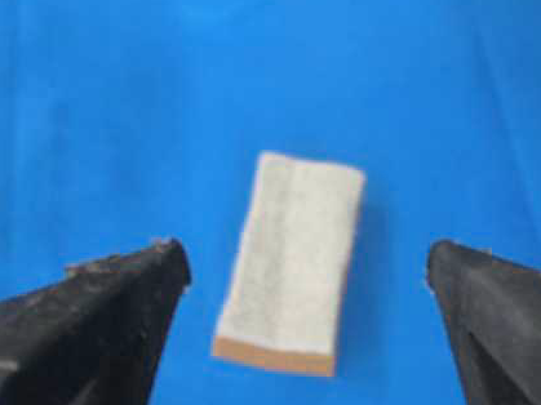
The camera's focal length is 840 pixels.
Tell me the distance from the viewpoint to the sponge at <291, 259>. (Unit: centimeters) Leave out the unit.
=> 41.2
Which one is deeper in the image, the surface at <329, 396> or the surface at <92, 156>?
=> surface at <92, 156>
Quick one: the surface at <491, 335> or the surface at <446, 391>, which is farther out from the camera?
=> surface at <446, 391>
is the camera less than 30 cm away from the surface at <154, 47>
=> no
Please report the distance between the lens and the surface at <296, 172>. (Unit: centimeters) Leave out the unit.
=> 44.0
